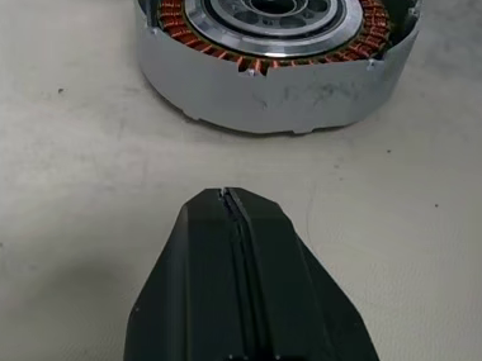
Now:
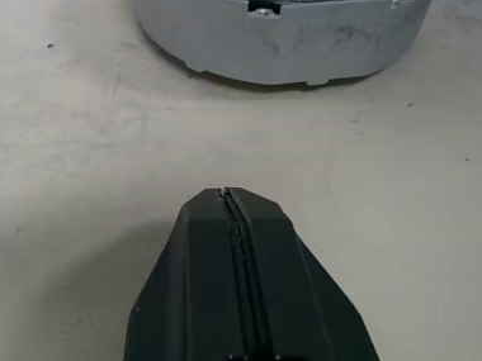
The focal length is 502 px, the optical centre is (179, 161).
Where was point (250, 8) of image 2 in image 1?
[240, 68]
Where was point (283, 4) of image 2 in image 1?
[270, 63]
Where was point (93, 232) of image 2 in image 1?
[98, 271]
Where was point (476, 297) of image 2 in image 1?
[434, 334]
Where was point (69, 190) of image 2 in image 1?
[77, 231]
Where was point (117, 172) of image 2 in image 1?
[120, 215]
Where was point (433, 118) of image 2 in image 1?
[407, 165]
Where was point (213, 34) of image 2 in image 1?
[208, 88]
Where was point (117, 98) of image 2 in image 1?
[120, 142]
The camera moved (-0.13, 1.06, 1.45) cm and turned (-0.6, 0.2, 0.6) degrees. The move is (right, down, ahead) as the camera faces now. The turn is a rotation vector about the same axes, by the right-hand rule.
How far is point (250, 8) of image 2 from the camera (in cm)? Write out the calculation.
Same point in image 1: (240, 68)
Lens distortion: small
Without the rotation = (240, 68) rotated by (0.6, -0.2, -0.6) degrees = (237, 62)
Disparity in y = 62 - 8 = 54 px
Pixels from centre = 62 - 161 = -99 px
Depth = (focal length · move down - pixels from centre · move ahead) / disparity = (502 · 1.06 - (-99) · 1.45) / 54 = (532.12 - (-143.55)) / 54 = 675.67 / 54 = 12.5 cm
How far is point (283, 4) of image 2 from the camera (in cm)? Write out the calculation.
Same point in image 1: (270, 63)
Lens distortion: small
Without the rotation = (270, 63) rotated by (0.6, -0.2, -0.6) degrees = (267, 57)
Disparity in y = 57 - 4 = 53 px
Pixels from centre = 57 - 161 = -104 px
Depth = (focal length · move down - pixels from centre · move ahead) / disparity = (502 · 1.06 - (-104) · 1.45) / 53 = (532.12 - (-150.8)) / 53 = 682.92 / 53 = 12.9 cm
